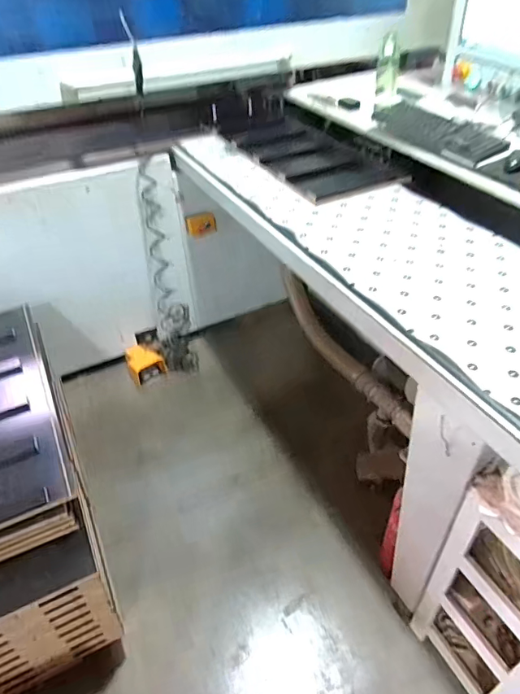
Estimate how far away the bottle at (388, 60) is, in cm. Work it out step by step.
Opposite edges: (391, 32), (384, 95)
Actual size ~ 18.8 cm
Size in the image = sqrt((391 - 384)**2 + (95 - 32)**2) = 63 px
Focal length ~ 480 px
Distance = focal length * actual size / size in the image = 480 * 18.8 / 63 = 143.2 cm
